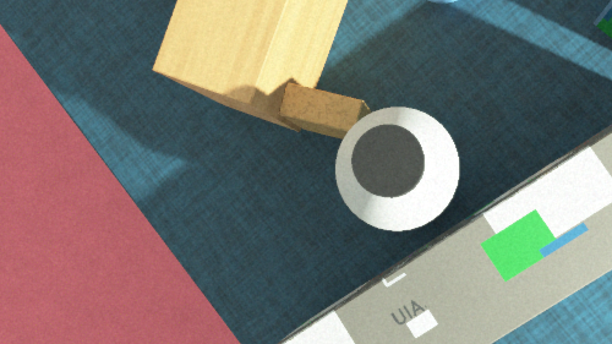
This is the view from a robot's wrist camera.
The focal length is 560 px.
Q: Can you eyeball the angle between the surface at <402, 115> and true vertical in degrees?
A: 32
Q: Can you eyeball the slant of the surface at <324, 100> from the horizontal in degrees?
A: 0
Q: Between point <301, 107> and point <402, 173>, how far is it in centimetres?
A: 11
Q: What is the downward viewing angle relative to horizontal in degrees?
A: 75
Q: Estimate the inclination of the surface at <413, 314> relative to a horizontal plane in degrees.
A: 0
